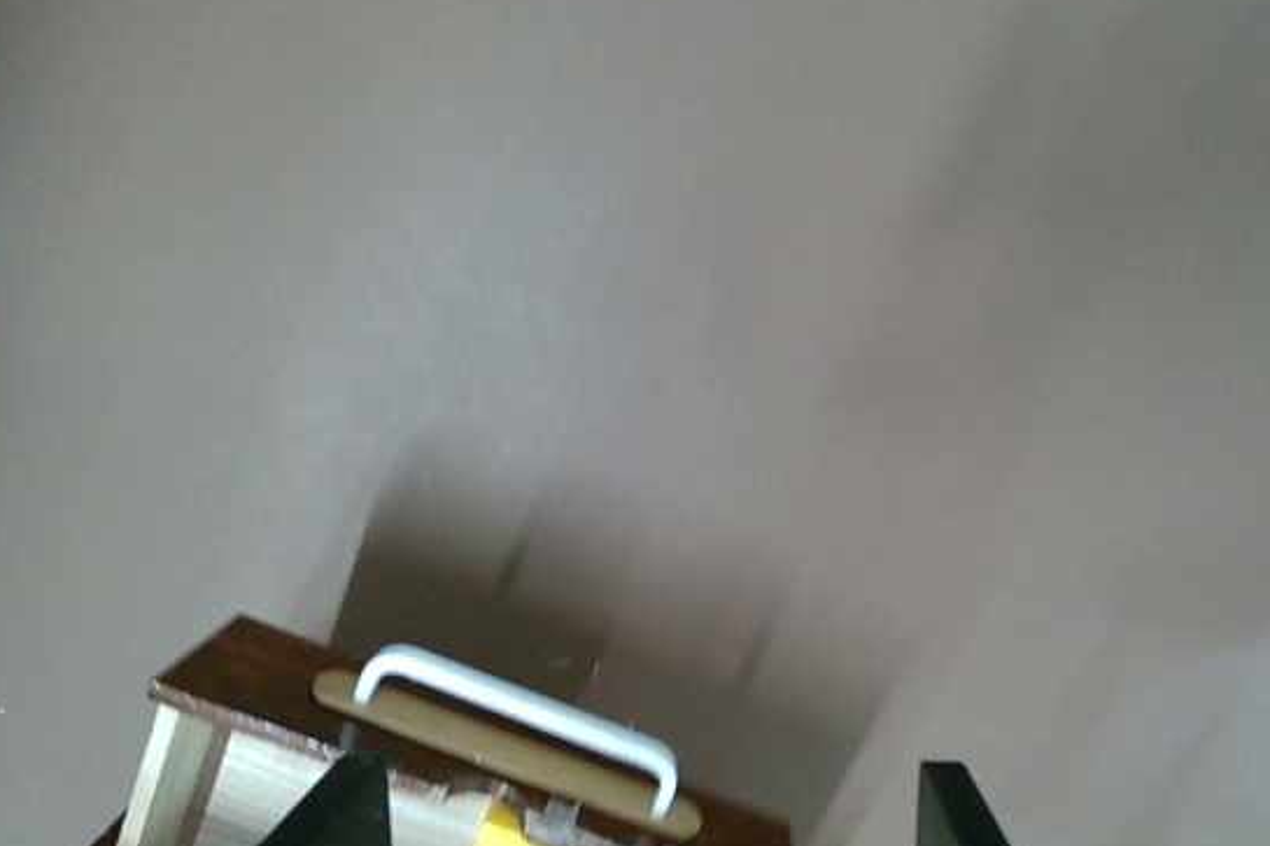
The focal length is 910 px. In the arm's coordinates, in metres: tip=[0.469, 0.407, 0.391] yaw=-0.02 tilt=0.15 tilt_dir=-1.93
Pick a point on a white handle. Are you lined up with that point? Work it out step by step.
White handle: pixel (464, 684)
Spot straight below the gripper: (730, 385)
Gap right in the image ≈ -0.126 m
Gap up in the image ≈ -0.121 m
Image right, in the arm's axes = (cos(yaw), sin(yaw)) = (cos(-0.02), sin(-0.02)) = (1.000, -0.020)
Image up, in the arm's axes = (-sin(yaw), cos(yaw)) = (0.020, 1.000)
Move = gap right × image right + gap up × image up = -0.126 × (1.000, -0.020) + (-0.121) × (0.020, 1.000) = (-0.128, -0.118) m
New position = tip + move = (0.469, 0.407) + (-0.128, -0.118) = (0.341, 0.289) m
Distance to move = √((-0.128)² + (-0.118)²) = 0.174 m
Lined up (within 0.02 m)? 0.174 ≥ 0.02, so no
